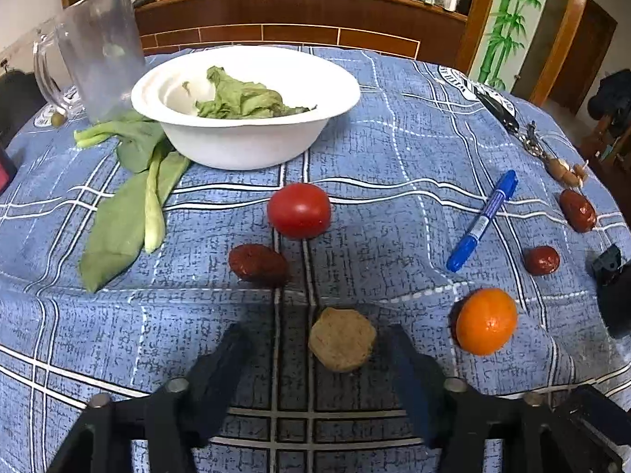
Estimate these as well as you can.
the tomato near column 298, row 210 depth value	136 millimeters
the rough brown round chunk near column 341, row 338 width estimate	26 millimeters
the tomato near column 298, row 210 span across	32 millimeters
